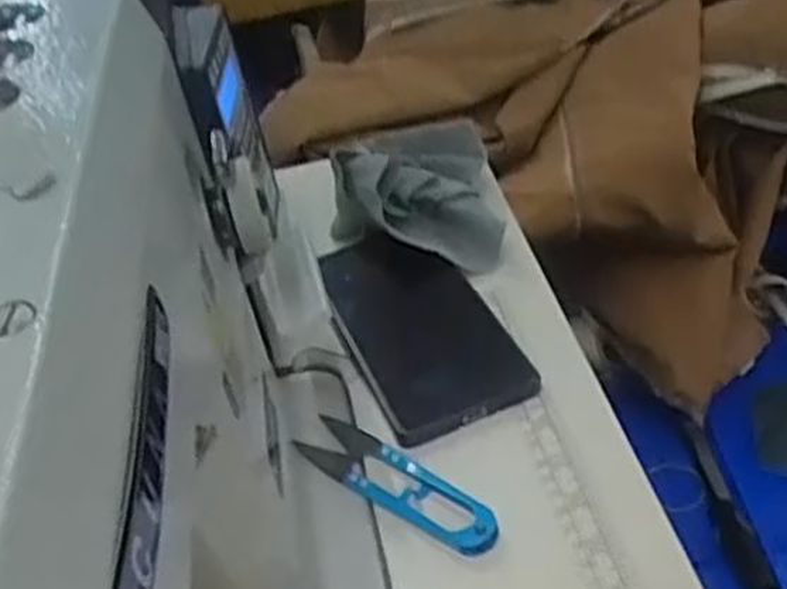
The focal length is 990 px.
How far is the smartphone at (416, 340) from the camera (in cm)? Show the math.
Edge pixels: (370, 234), (466, 425)
Real span across the line of sight ≈ 11.4 cm
Span in the image = √((466 - 370)² + (425 - 234)²) = 214 px
Distance from the camera = focal length · real span / span in the image = 990 · 11.4 / 214 = 52.7 cm
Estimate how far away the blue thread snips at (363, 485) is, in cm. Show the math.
Edge pixels: (294, 440), (482, 554)
Real span across the line of sight ≈ 10.0 cm
Span in the image = √((482 - 294)² + (554 - 440)²) = 220 px
Distance from the camera = focal length · real span / span in the image = 990 · 10.0 / 220 = 45.0 cm
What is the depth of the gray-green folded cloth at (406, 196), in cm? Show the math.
Edge pixels: (332, 220), (505, 220)
Real span across the line of sight ≈ 10.5 cm
Span in the image = 505 - 332 = 173 px
Distance from the camera = focal length · real span / span in the image = 990 · 10.5 / 173 = 60.1 cm
